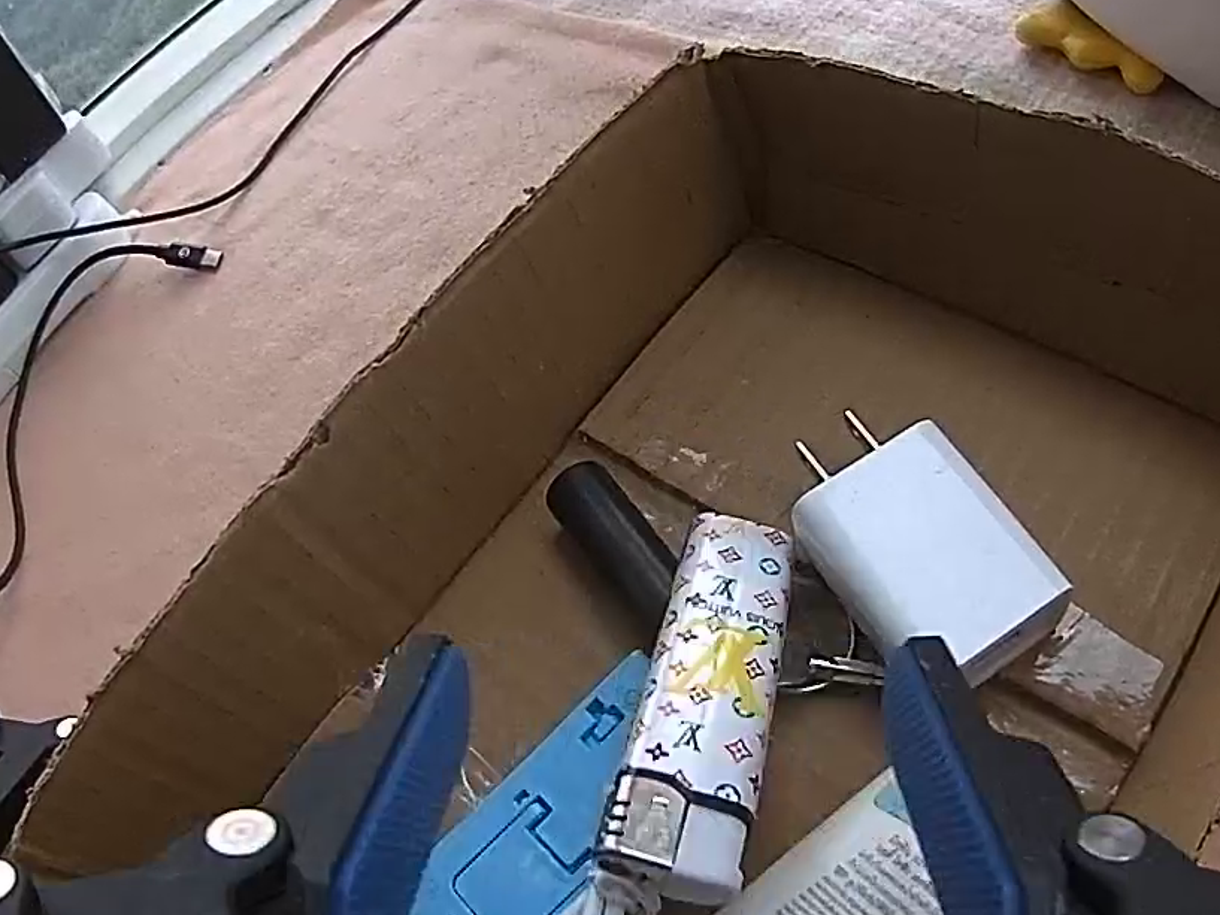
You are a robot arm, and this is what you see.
Would the patterned lighter be narrow enough to fit between fingers spread 0.5 inches apart?
A) No
B) Yes
A
From the camera's view, to reach the cardboard box at (1146, 347), which way must the patterned lighter travel horizontally?
A) right
B) left
A
in the photo, does the patterned lighter have to go down or up to get to the cardboard box at (1146, 347)?
A) down
B) up
B
